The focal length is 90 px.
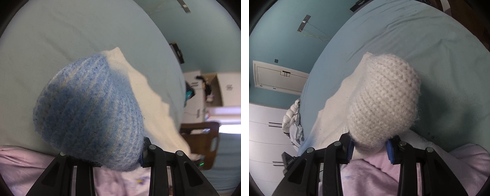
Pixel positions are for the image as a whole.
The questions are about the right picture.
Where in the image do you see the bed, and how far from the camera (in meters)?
[429,37], 0.202 meters

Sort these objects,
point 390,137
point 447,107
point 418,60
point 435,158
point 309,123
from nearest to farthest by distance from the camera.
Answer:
point 435,158 < point 390,137 < point 447,107 < point 418,60 < point 309,123

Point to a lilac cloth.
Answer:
[377,178]

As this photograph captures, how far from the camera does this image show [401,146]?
77 mm

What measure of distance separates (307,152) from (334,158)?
0.097 ft

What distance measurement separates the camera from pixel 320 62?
71.4cm

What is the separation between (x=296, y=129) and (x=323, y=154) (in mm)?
1171

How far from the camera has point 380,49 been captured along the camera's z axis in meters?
0.32

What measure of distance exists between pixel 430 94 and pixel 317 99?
2.240 ft

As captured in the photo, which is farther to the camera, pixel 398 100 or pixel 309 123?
pixel 309 123

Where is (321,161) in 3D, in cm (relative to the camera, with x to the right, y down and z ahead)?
(-4.5, 5.6, 6.5)

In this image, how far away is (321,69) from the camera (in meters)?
0.64

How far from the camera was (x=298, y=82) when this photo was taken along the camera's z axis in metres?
1.82

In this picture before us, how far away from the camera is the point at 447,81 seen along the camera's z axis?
0.574 feet

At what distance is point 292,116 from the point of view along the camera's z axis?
952 millimetres

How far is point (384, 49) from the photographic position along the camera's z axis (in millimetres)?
306

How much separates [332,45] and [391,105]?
2.605ft

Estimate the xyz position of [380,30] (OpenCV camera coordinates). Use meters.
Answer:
(0.047, -0.327, 0.332)

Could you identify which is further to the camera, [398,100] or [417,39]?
[417,39]
